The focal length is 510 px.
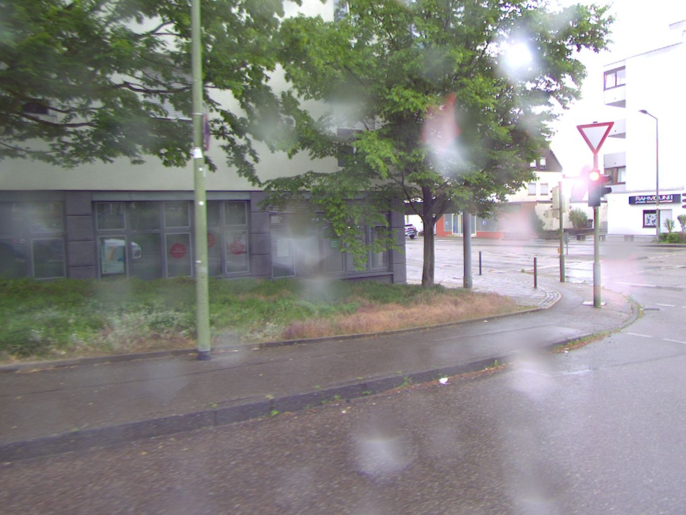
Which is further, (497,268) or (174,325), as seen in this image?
(497,268)

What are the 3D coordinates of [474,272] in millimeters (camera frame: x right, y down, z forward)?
(5081, 565, 19466)

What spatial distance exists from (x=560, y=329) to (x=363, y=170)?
4295mm

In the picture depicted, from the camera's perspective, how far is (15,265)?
35.1 ft

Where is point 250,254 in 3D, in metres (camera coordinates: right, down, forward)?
(-2.24, -0.08, 12.67)

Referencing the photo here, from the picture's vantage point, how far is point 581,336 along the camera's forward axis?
7.98m

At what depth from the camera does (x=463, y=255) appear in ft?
53.1

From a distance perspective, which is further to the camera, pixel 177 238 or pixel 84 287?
pixel 177 238

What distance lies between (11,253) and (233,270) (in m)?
4.41

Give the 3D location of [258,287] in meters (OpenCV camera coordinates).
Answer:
(-1.70, 0.58, 10.53)

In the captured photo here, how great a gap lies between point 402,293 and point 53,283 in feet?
20.1

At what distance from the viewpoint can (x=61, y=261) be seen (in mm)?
10851

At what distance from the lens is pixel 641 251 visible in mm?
25594

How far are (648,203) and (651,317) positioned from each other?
1332 inches

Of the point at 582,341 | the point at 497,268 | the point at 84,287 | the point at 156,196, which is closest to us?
the point at 582,341

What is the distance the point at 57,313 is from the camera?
6.45 metres

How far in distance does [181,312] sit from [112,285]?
330 cm

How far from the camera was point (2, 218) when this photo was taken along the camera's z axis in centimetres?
1051

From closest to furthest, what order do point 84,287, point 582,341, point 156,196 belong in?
1. point 582,341
2. point 84,287
3. point 156,196

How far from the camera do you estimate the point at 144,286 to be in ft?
30.8

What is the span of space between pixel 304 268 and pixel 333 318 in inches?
254

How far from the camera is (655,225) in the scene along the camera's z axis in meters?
38.3

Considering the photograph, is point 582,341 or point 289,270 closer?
point 582,341
